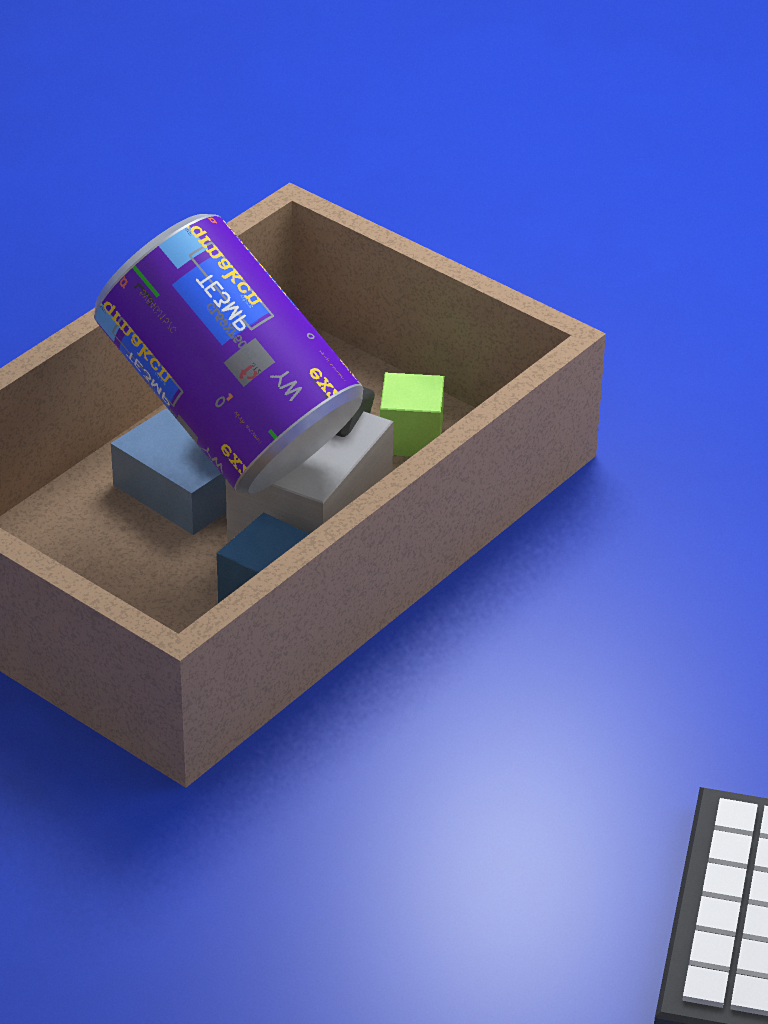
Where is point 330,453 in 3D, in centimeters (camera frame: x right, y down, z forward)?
(-2.5, -2.7, 131.5)

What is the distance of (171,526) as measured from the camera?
1.349 metres

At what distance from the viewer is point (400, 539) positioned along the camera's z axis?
127.7 cm

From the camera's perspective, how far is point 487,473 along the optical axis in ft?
4.318

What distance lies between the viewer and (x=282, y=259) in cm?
145.0

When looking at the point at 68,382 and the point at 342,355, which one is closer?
the point at 68,382

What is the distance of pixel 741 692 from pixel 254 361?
265 mm

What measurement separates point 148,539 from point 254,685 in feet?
0.458

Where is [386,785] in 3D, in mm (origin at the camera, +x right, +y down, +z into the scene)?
(1, 118, 1223)

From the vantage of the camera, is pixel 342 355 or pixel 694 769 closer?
pixel 694 769

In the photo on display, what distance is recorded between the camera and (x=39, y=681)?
125.6 cm

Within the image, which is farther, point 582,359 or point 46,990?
point 582,359

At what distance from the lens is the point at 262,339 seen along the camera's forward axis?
4.079ft

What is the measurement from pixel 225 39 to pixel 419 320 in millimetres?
359

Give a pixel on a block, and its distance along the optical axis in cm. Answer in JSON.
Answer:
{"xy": [413, 410], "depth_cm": 137.3}

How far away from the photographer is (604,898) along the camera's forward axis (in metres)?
1.175

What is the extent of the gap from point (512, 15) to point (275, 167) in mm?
221

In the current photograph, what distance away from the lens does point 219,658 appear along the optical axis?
3.924 feet
